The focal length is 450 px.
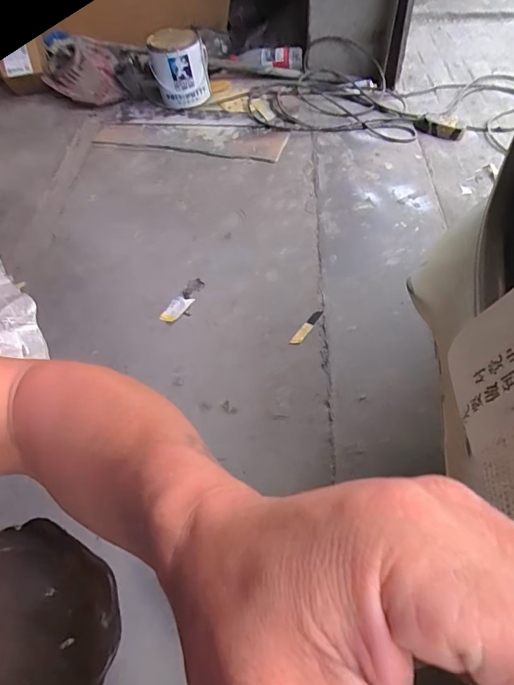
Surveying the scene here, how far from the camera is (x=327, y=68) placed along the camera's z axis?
133.1 centimetres

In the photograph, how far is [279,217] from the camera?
3.225 feet

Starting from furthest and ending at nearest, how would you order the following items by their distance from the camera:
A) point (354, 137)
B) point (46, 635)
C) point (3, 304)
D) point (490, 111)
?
point (490, 111)
point (354, 137)
point (3, 304)
point (46, 635)

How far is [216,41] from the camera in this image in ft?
3.926

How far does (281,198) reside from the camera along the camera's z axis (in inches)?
40.04

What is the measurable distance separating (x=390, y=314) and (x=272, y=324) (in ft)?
0.755

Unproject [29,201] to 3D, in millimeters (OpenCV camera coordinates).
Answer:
(-546, -338, 1076)

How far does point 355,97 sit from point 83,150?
778 mm

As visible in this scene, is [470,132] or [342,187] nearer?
[342,187]

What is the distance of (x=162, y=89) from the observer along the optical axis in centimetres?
118.3

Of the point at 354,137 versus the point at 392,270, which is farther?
the point at 354,137

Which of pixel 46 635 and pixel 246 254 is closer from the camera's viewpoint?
pixel 46 635

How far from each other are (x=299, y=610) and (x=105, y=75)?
1.429 meters

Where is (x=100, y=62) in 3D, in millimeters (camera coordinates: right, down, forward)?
(-411, -736, 1181)

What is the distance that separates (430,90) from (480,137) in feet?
0.830

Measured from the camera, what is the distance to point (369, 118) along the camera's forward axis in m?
1.229

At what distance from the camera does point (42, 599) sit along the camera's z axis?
25.8 cm

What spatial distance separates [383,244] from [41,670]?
2.872 feet

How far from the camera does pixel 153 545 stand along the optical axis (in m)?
0.149

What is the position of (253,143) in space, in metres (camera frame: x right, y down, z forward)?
(-0.008, -0.494, 1.114)

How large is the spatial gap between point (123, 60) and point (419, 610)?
147.5 centimetres

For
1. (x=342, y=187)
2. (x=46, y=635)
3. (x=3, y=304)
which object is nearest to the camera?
(x=46, y=635)

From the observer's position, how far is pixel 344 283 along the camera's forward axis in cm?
88.4
